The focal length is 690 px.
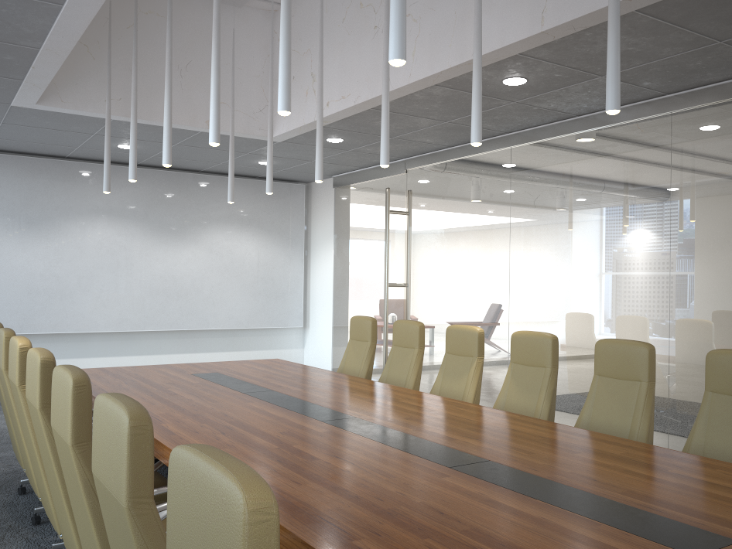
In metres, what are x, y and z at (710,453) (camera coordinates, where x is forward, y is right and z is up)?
(3.95, 1.97, -1.03)

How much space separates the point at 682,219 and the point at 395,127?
10.3 ft

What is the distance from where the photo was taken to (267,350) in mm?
11699

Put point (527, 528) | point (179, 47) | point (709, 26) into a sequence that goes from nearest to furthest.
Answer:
point (527, 528) → point (709, 26) → point (179, 47)

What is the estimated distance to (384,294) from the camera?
31.7ft

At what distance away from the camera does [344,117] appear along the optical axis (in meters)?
7.22

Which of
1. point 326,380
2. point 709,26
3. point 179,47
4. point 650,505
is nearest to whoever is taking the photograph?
point 650,505

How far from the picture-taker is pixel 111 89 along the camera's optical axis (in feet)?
23.7

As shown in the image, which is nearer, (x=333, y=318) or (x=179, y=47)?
(x=179, y=47)

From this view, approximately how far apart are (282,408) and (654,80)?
4.11 m

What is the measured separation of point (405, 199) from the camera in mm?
9623

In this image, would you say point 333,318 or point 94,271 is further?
point 333,318

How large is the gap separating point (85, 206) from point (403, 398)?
6717mm

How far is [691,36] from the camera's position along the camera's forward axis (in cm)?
479

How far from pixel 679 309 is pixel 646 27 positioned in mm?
2652

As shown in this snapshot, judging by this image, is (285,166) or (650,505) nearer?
(650,505)

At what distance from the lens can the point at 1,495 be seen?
5493 mm

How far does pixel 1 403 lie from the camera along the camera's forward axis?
17.9 feet

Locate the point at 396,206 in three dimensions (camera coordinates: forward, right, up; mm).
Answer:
(9787, 435, 965)

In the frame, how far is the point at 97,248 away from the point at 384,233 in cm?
421

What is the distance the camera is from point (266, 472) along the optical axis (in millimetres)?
3096

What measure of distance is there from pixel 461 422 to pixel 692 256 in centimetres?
308

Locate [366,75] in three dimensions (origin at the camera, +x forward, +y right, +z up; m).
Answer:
(6.53, 0.00, 1.89)
